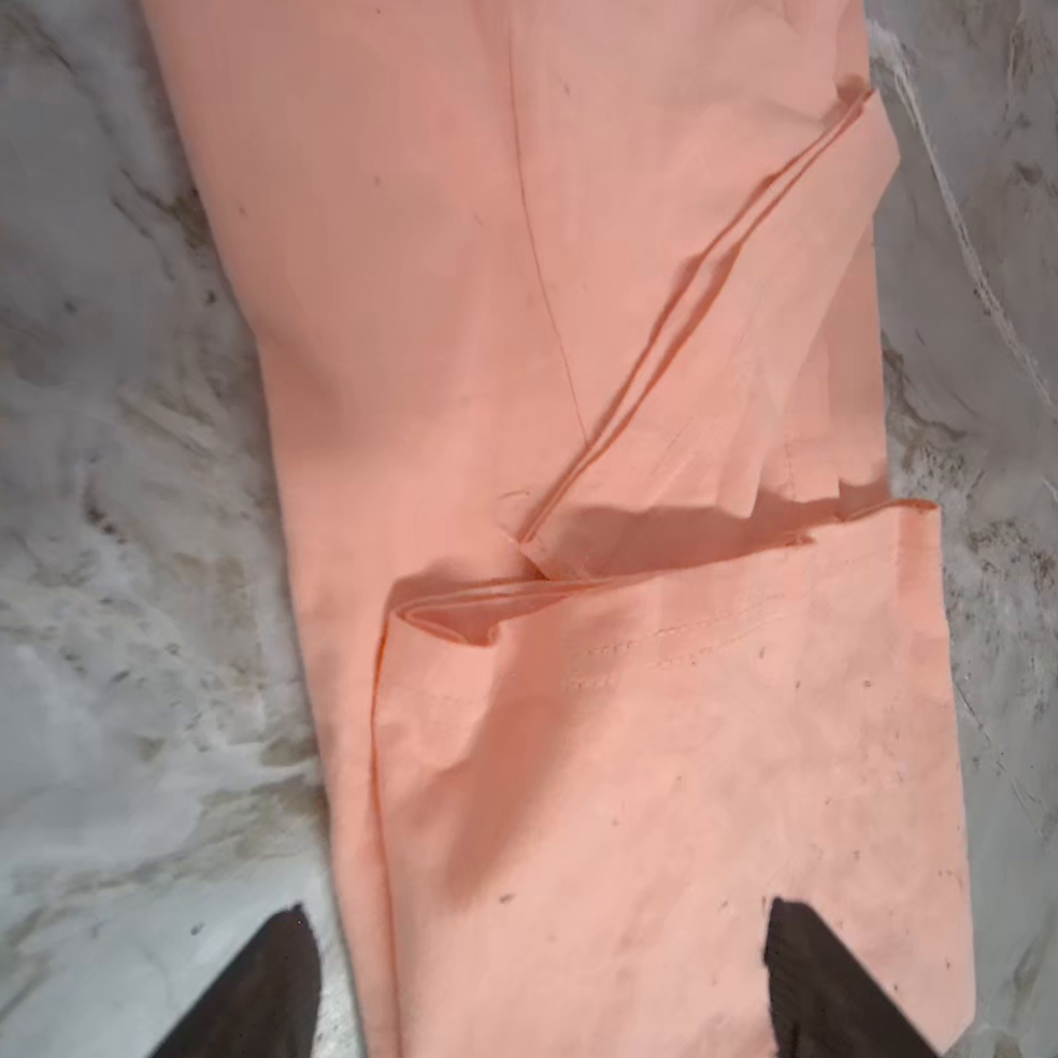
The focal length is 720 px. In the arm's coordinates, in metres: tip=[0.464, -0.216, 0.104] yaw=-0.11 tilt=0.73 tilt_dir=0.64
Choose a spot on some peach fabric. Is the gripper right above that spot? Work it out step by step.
Peach fabric: pixel (542, 147)
Where the gripper would land: (342, 786)
Gap right in the picture ≈ 0.046 m
Gap up in the picture ≈ 0.142 m
Picture right, in the arm's axes = (cos(yaw), sin(yaw)) = (cos(-0.11), sin(-0.11)) = (0.994, -0.110)
Picture up, in the arm's axes = (-sin(yaw), cos(yaw)) = (0.110, 0.994)
Move = gap right × picture right + gap up × picture up = 0.046 × (0.994, -0.110) + 0.142 × (0.110, 0.994) = (0.061, 0.136) m
Goal = tip + move = (0.464, -0.216) + (0.061, 0.136) = (0.525, -0.080) m
Distance to move = √(0.061² + 0.136²) = 0.149 m
Lined up (within 0.02 m)? 0.149 ≥ 0.02, so no
